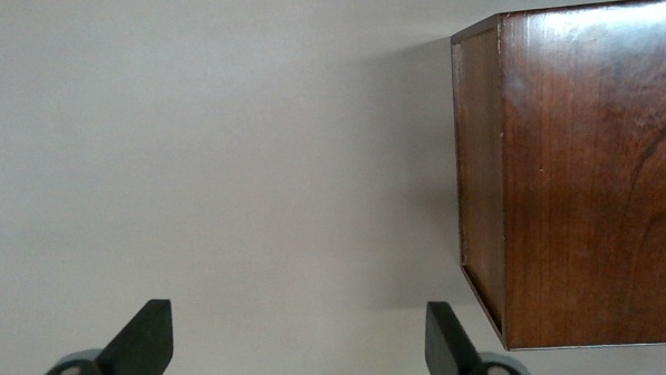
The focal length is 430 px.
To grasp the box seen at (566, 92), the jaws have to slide right.
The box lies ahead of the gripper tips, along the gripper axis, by 25 cm.
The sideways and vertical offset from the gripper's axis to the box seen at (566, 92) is 24 cm right and 11 cm up.
